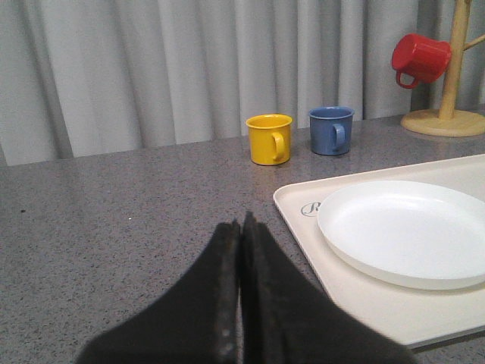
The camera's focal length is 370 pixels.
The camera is 235 mm above the tabletop.
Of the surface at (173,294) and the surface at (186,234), the surface at (173,294) is higher.
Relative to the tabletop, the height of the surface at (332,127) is 52 mm.
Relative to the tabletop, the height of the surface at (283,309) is 183 mm.
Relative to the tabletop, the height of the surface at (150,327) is 188 mm.
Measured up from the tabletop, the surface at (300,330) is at 185 mm.
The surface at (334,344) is 186 mm above the tabletop.
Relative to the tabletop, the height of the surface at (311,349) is 187 mm.
